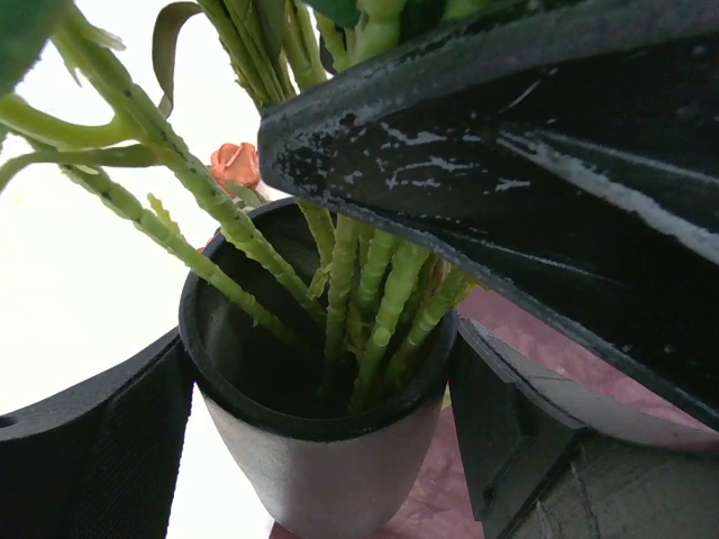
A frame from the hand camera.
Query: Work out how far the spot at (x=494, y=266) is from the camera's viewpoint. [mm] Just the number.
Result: 72
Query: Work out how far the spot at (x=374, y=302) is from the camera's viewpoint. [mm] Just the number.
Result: 110
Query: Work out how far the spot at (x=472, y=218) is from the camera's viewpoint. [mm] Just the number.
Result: 70
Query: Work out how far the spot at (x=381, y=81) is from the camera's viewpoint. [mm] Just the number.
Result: 62
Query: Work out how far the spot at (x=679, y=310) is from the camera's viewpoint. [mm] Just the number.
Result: 66
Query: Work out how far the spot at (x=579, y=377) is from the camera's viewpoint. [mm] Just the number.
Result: 346
